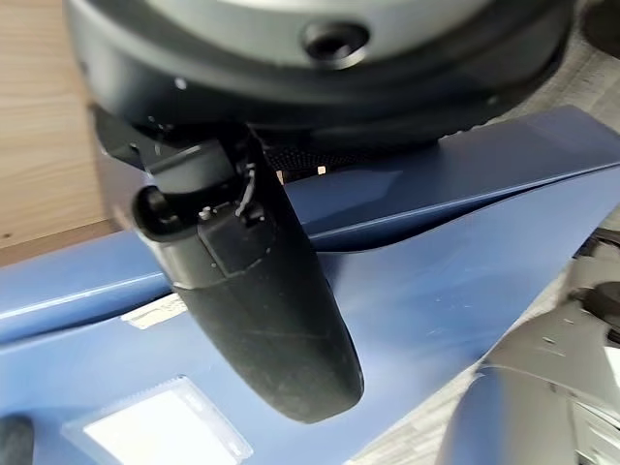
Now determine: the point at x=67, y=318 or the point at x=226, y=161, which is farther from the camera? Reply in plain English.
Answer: Farther: the point at x=67, y=318
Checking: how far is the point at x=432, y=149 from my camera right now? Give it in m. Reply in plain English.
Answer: Around 0.104 meters.
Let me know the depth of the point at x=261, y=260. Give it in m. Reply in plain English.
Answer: 0.063 meters, roughly.
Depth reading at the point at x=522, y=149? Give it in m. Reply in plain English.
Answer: Roughly 0.104 meters.
